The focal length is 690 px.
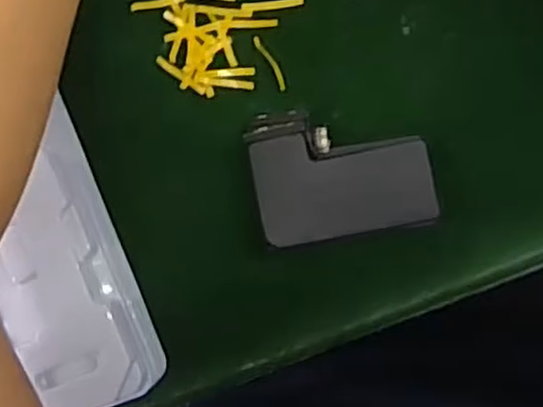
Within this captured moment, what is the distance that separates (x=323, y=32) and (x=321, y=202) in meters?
0.085

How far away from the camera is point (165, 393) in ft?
1.118

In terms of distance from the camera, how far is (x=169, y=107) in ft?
1.123

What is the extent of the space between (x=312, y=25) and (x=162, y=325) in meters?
0.165

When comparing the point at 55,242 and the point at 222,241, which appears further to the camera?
the point at 222,241

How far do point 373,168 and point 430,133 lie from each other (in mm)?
39

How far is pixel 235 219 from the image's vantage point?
33.9cm

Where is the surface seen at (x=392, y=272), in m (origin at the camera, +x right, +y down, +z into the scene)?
(0.057, 0.033, 0.329)

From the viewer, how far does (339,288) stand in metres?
0.331

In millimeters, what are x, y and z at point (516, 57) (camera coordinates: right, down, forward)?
(112, -66, 319)

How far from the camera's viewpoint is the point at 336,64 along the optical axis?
0.337 meters

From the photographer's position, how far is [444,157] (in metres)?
0.334

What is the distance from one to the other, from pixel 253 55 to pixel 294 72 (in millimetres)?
22

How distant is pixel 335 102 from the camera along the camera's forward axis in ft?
1.107

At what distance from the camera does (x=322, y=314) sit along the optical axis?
333mm

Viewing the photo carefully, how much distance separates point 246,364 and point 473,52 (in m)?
0.183

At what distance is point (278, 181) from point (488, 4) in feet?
0.410

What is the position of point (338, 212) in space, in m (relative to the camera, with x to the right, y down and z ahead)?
(0.031, 0.004, 0.318)

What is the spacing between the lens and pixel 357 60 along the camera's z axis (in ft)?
1.103

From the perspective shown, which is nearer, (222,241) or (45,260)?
(45,260)
